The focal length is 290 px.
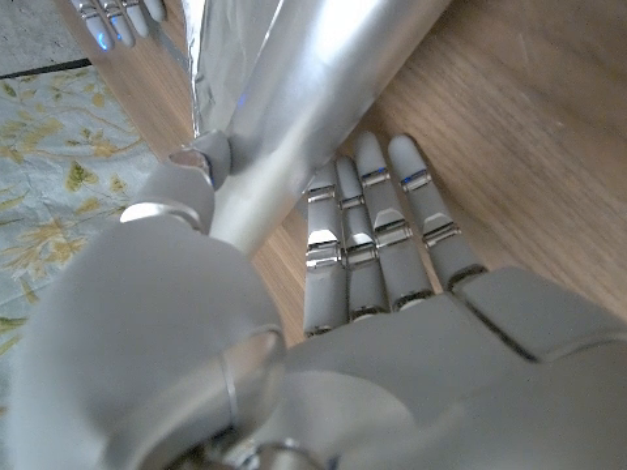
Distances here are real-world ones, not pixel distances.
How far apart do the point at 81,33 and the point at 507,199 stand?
2.532 ft

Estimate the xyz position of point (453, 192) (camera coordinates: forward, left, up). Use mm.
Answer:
(144, -72, 20)

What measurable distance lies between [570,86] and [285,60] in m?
0.10

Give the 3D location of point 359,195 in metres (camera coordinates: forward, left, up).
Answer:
(0.132, -0.022, 0.017)

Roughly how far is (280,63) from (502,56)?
0.277ft

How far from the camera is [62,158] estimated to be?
53.7 cm

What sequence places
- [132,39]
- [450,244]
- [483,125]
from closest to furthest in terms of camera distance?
[450,244] → [483,125] → [132,39]

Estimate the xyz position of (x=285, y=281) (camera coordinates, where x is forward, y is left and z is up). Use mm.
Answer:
(359, 34, -53)

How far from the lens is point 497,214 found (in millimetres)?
134

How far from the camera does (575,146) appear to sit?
0.10m

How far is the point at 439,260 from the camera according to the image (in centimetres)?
10.0

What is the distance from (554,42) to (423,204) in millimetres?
65

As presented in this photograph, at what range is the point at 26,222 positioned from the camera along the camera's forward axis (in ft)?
1.50

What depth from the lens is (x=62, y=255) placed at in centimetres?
43.6

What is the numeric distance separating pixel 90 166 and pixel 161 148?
136mm

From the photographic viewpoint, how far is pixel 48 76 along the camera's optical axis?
663 millimetres

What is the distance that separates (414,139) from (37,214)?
57.5 cm

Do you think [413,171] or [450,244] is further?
[413,171]

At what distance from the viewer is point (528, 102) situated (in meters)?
0.11

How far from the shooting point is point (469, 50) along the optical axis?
11.6 centimetres

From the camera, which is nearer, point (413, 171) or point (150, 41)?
point (413, 171)

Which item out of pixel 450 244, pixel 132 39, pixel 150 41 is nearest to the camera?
pixel 450 244

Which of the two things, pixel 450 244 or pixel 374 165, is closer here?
pixel 450 244
